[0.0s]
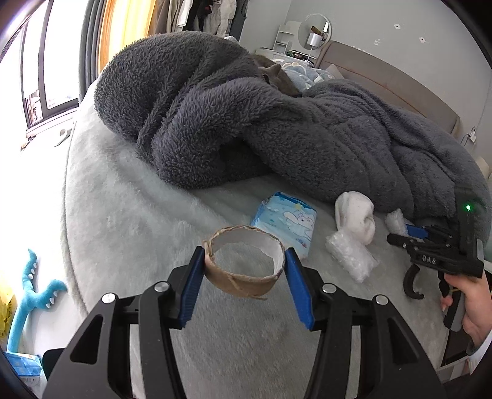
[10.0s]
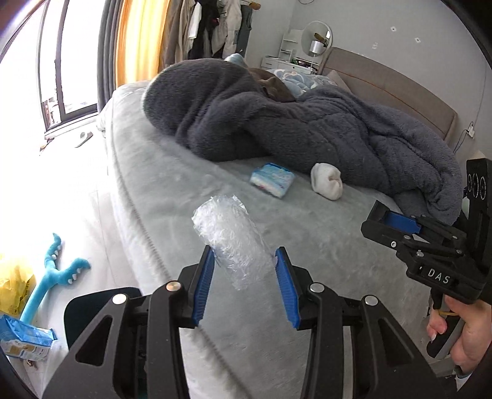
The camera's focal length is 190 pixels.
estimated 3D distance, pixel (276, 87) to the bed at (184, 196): 45.6cm.
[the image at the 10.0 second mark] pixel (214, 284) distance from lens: 16.5cm.
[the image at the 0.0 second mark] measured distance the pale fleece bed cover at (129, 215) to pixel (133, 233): 2.2cm.
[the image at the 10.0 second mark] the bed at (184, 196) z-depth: 23.9cm.
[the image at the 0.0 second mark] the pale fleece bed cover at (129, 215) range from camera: 15.4cm.
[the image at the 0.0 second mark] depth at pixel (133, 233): 14.3cm.
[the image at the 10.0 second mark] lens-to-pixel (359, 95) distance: 135.9cm.
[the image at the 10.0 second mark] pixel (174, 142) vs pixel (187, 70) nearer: Pixel (187, 70).
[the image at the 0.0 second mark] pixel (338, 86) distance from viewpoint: 36.5cm.
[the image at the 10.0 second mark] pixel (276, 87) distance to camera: 48.9cm.
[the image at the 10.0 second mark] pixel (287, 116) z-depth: 30.5cm.
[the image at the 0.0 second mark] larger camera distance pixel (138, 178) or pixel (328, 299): Pixel (138, 178).
